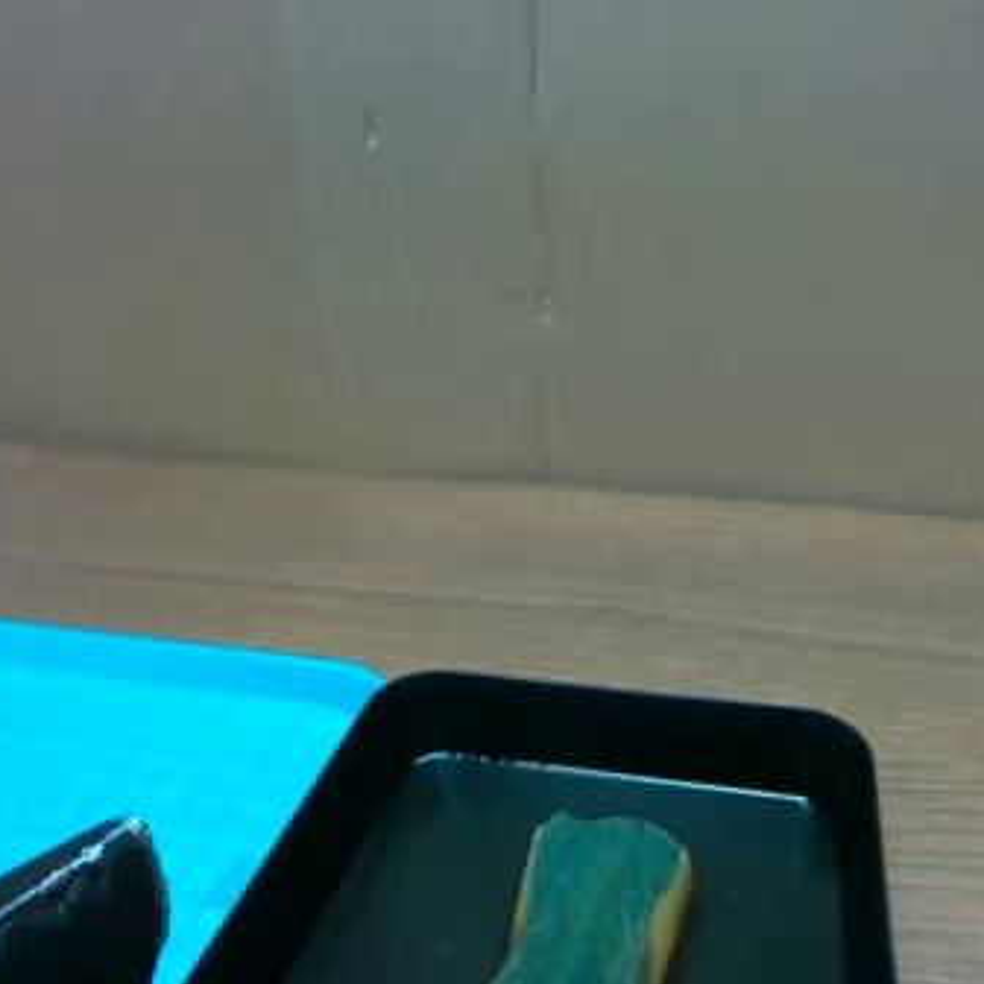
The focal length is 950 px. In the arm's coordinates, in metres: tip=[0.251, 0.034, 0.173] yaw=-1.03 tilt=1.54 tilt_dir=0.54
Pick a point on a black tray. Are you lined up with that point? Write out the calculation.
Black tray: pixel (349, 962)
Spot straight below the gripper: below the picture
Gap right in the picture ≈ -0.081 m
Gap up in the picture ≈ 0.131 m
Picture right, in the arm's axes = (cos(yaw), sin(yaw)) = (cos(-1.03), sin(-1.03)) = (0.515, -0.857)
Picture up, in the arm's axes = (-sin(yaw), cos(yaw)) = (0.857, 0.515)
Move = gap right × picture right + gap up × picture up = -0.081 × (0.515, -0.857) + 0.131 × (0.857, 0.515) = (0.071, 0.137) m
Goal = tip + move = (0.251, 0.034) + (0.071, 0.137) = (0.322, 0.171) m
Distance to move = √(0.071² + 0.137²) = 0.154 m
Lined up (within 0.02 m)? 0.154 ≥ 0.02, so no
